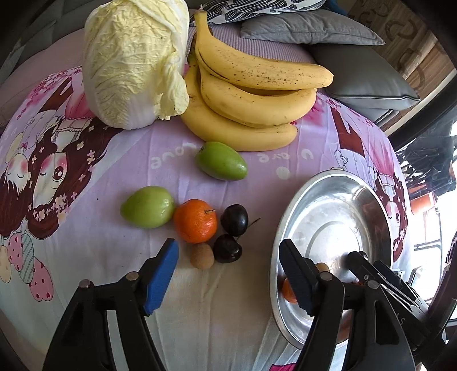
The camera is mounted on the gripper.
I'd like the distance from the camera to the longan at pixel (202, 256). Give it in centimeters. Approx. 15 cm.
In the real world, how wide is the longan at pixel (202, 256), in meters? Approx. 0.02 m.
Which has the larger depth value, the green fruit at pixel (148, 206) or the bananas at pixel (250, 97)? The bananas.
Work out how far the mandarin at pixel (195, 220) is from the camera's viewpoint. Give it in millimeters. Approx. 147 mm.
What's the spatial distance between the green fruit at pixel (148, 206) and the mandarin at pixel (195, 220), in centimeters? Approx. 4 cm.
